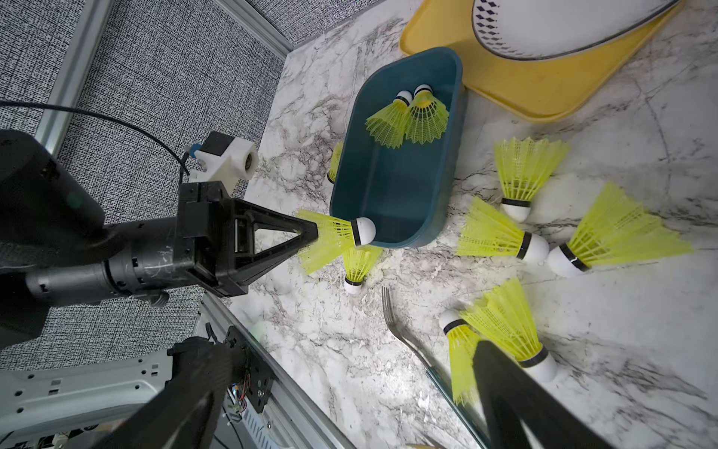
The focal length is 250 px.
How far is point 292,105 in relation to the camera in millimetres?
679

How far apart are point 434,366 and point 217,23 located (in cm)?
90.3

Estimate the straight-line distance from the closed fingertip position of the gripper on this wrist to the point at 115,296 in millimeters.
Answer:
194

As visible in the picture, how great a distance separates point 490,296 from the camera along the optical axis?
24.6cm

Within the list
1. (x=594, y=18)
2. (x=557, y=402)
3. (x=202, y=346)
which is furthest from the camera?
(x=202, y=346)

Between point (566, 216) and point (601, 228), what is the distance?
5.3cm

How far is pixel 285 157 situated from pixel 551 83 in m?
0.530

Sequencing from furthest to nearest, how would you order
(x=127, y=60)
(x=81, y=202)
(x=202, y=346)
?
(x=127, y=60) > (x=202, y=346) > (x=81, y=202)

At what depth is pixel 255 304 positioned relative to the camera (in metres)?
0.569

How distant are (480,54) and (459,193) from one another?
0.186 metres

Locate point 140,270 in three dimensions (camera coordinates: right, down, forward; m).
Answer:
(-0.151, 0.035, 0.181)

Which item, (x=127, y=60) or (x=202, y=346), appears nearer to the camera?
(x=202, y=346)

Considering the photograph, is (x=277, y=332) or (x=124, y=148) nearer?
(x=277, y=332)

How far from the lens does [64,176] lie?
0.150 meters

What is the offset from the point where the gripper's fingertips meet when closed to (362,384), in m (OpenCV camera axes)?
(0.017, 0.164, 0.251)

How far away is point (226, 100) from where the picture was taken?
73.9cm

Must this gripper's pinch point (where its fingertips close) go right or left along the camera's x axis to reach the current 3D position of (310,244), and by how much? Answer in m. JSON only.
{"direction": "left", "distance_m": 0.037}

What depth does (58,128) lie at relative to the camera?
0.497m

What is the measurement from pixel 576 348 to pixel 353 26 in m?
0.658

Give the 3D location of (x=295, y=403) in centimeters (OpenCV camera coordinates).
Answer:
(-9.1, 29.0, 42.0)

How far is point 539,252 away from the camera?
0.237 metres

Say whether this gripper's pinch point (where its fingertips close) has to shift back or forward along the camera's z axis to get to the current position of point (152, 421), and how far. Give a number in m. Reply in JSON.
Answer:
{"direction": "back", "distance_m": 0.032}

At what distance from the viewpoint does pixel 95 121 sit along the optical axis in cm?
55.4

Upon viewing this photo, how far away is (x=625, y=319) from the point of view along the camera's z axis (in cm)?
20.7

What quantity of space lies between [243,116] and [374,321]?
705 millimetres

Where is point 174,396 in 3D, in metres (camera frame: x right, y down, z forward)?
(-0.049, 0.047, 0.071)

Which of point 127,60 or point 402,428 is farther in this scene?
point 127,60
